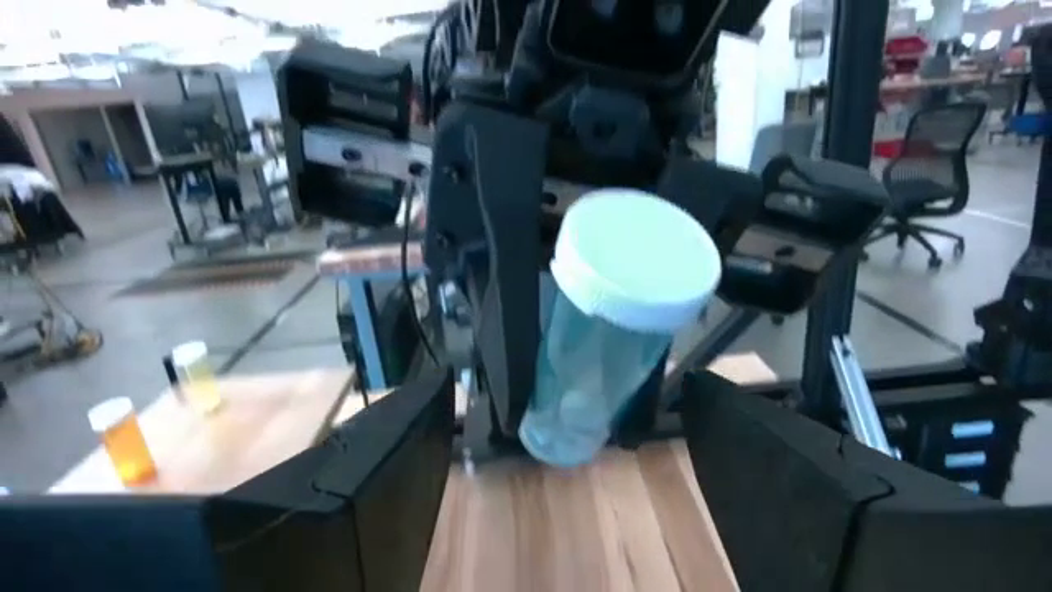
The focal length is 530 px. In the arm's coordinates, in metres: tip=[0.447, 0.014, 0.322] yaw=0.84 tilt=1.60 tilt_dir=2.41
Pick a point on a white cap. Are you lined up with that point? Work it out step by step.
White cap: pixel (107, 413)
Where the gripper would land if lowered vertically: below the image
Error right in the image ≈ -0.337 m
Error up in the image ≈ 0.243 m
Image right, in the arm's axes = (cos(yaw), sin(yaw)) = (cos(0.84), sin(0.84)) = (0.667, 0.745)
Image up, in the arm's axes = (-sin(yaw), cos(yaw)) = (-0.745, 0.667)
Move = error right · image right + error up · image up = -0.337 · (0.667, 0.745) + 0.243 · (-0.745, 0.667) = (-0.406, -0.089) m
Goal = tip + move = (0.447, 0.014) + (-0.406, -0.089) = (0.041, -0.075) m
Length of the move = √((-0.406)² + (-0.089)²) = 0.416 m
Lined up (within 0.02 m)? 0.416 ≥ 0.02, so no
